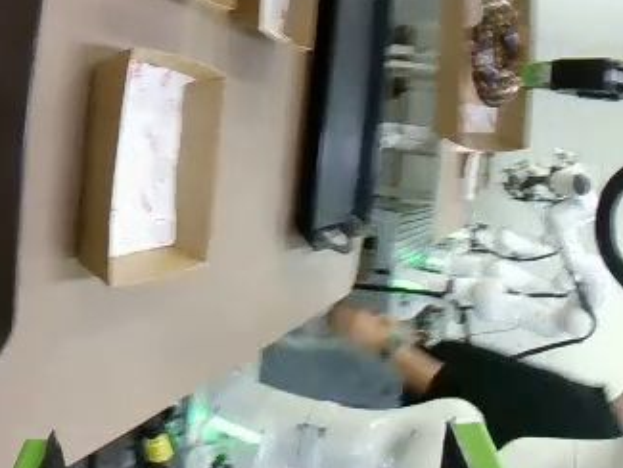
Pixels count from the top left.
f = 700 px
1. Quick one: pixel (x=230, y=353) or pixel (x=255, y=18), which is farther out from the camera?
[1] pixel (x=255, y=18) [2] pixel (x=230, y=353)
2
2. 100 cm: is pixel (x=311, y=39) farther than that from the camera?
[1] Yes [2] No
2
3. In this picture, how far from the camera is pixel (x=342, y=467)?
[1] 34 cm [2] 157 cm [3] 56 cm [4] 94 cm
4
